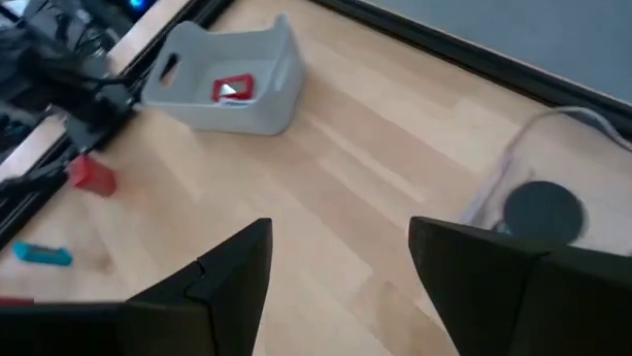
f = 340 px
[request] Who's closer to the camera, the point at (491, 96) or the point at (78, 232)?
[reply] the point at (491, 96)
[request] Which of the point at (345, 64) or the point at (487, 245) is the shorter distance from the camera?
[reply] the point at (487, 245)
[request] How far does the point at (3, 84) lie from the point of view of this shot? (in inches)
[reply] 17.1 in
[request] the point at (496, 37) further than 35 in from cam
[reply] no
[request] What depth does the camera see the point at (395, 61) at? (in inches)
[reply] 16.8 in
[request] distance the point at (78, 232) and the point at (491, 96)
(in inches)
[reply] 23.7 in
